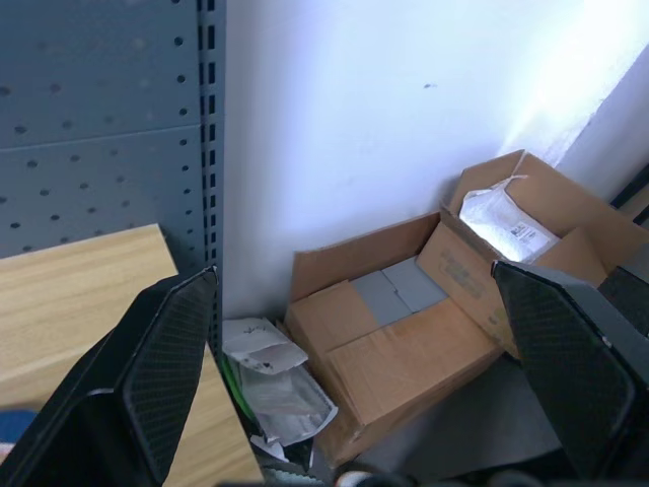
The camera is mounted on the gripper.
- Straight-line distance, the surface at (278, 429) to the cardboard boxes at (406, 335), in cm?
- Around 32 centimeters, point to point.
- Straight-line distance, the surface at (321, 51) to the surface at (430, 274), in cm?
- Around 64 centimeters, point to point.
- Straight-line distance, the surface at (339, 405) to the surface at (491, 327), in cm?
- Around 38 centimeters, point to point.
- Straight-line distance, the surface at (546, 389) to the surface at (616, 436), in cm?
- Around 2 centimeters, point to point.
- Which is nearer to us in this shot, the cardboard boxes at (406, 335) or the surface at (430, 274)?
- Should be the cardboard boxes at (406, 335).
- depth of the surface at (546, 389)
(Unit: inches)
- Estimated at 3 inches.
